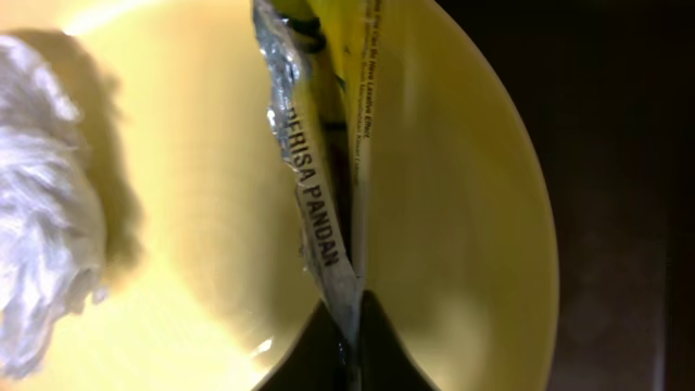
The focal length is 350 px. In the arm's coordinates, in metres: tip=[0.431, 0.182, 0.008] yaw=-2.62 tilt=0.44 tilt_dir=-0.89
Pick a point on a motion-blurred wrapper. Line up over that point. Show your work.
Motion-blurred wrapper: pixel (51, 215)
Where the gripper would land: (347, 308)
Offset right in the picture ≈ -0.073 m
Offset up in the picture ≈ 0.029 m
Picture right, in the arm's axes = (cos(yaw), sin(yaw)) = (cos(-2.62), sin(-2.62)) = (-0.867, -0.498)
Picture up, in the arm's axes = (-sin(yaw), cos(yaw)) = (0.498, -0.867)
Move = offset right × picture right + offset up × picture up = -0.073 × (-0.867, -0.498) + 0.029 × (0.498, -0.867) = (0.078, 0.011) m
Target = tip + move = (0.431, 0.182) + (0.078, 0.011) = (0.509, 0.193) m
Length of the move = √(0.078² + 0.011²) = 0.079 m
Lined up before the move (within 0.02 m)? 0.079 ≥ 0.02, so no
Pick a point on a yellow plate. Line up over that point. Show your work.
Yellow plate: pixel (193, 327)
Where the gripper would land: (347, 308)
Offset right in the picture ≈ -0.047 m
Offset up in the picture ≈ -0.006 m
Picture right, in the arm's axes = (cos(yaw), sin(yaw)) = (cos(-2.62), sin(-2.62)) = (-0.867, -0.498)
Picture up, in the arm's axes = (-sin(yaw), cos(yaw)) = (0.498, -0.867)
Move = offset right × picture right + offset up × picture up = -0.047 × (-0.867, -0.498) + (-0.006) × (0.498, -0.867) = (0.038, 0.029) m
Target = tip + move = (0.431, 0.182) + (0.038, 0.029) = (0.469, 0.211) m
Length of the move = √(0.038² + 0.029²) = 0.048 m
Lined up before the move (within 0.02 m)? 0.048 ≥ 0.02, so no
